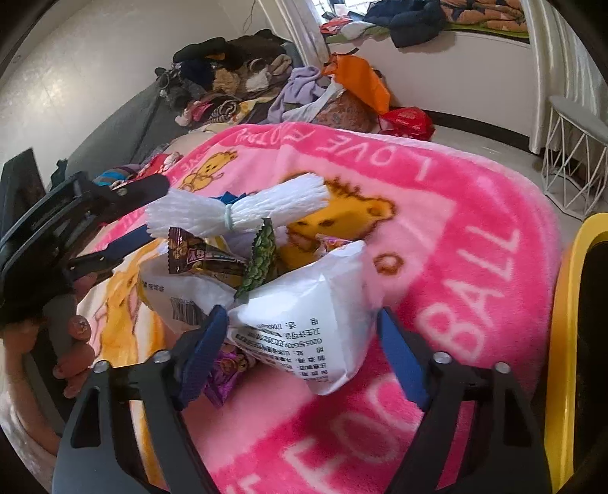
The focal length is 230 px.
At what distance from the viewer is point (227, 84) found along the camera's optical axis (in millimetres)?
1192

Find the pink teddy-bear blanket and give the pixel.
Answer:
(456, 236)

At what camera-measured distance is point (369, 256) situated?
111 millimetres

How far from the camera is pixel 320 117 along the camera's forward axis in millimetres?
1143

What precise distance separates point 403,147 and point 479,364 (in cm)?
24.6

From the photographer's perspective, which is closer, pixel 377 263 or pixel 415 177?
pixel 377 263

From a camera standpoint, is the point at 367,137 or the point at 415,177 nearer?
the point at 415,177

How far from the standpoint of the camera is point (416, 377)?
0.07 metres

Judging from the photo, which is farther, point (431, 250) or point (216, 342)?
point (431, 250)

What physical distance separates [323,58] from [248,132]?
54.21 inches

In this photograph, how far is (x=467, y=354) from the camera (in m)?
0.11

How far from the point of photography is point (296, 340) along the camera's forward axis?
9.5 cm

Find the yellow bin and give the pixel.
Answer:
(566,304)

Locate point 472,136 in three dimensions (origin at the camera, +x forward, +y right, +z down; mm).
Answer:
(981, 998, -663)

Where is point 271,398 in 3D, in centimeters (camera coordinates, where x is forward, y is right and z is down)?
(13.0, -2.0, 9.8)

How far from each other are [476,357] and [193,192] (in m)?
0.51

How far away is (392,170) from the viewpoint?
235mm

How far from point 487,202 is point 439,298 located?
0.11 m

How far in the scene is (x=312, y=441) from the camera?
4.10 inches

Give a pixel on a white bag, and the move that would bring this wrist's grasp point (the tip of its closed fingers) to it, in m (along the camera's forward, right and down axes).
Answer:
[315,319], offset (-0.036, 0.004, -0.008)
